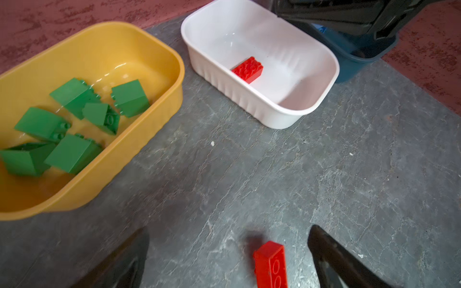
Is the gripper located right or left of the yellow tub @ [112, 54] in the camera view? Right
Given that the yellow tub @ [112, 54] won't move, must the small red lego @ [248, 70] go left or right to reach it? Left
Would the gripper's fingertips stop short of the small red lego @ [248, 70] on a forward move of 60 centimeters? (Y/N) N
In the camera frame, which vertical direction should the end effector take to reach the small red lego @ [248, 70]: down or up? Up
